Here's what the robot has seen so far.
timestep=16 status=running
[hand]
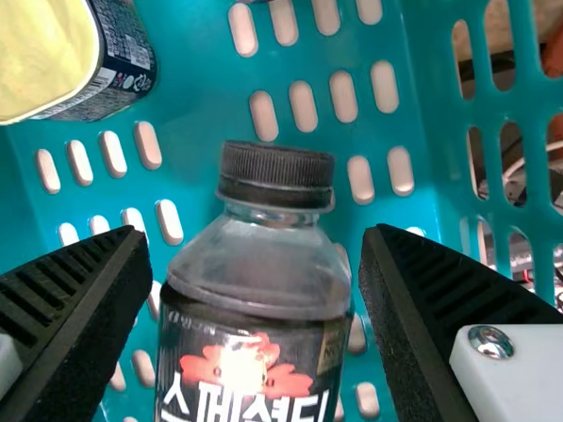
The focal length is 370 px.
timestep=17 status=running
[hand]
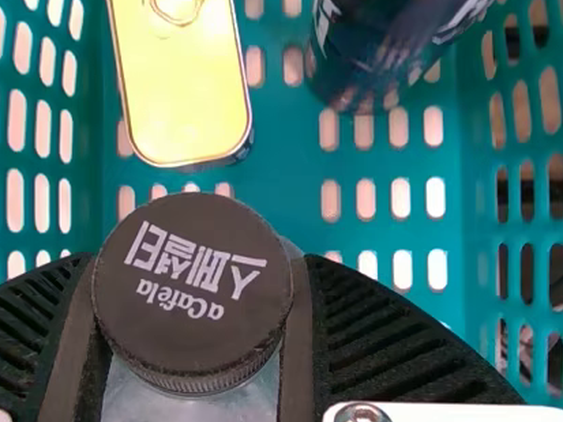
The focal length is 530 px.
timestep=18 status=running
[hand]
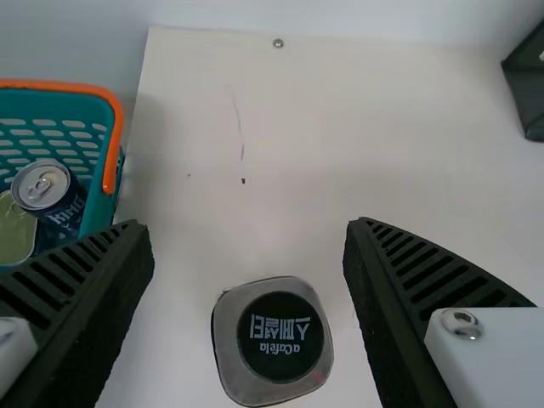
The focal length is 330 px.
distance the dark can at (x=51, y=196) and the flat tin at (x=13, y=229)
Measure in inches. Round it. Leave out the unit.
6

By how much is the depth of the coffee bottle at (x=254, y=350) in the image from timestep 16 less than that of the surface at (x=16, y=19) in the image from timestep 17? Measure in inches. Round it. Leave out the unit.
4

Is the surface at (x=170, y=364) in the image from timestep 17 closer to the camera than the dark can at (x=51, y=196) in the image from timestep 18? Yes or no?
Yes

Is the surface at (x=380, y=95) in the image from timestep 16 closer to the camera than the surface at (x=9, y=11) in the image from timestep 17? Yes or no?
Yes

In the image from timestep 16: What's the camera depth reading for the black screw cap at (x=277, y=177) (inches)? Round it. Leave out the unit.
4

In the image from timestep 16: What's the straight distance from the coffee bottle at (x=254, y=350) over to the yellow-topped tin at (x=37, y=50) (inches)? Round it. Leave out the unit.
5

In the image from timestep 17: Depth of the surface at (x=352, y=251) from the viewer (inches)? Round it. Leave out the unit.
11

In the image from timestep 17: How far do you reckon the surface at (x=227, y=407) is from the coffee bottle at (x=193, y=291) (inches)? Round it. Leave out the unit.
1

